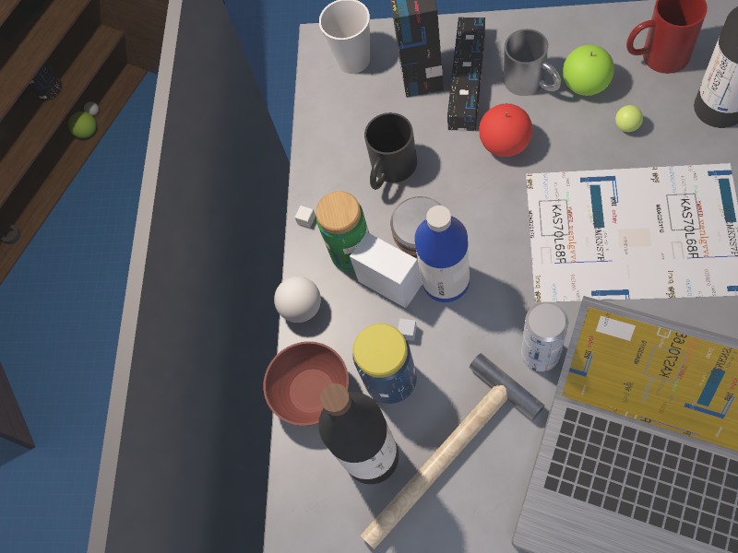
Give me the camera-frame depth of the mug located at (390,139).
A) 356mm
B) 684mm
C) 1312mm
C
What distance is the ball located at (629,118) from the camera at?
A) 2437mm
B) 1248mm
B
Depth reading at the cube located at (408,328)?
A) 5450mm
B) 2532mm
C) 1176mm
C
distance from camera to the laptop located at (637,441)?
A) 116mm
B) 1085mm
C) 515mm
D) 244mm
B
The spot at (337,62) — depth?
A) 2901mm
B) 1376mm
B
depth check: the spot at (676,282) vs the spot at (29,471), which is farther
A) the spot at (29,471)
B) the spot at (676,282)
A
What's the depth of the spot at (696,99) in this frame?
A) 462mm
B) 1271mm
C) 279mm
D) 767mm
B
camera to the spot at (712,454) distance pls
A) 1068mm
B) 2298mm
A
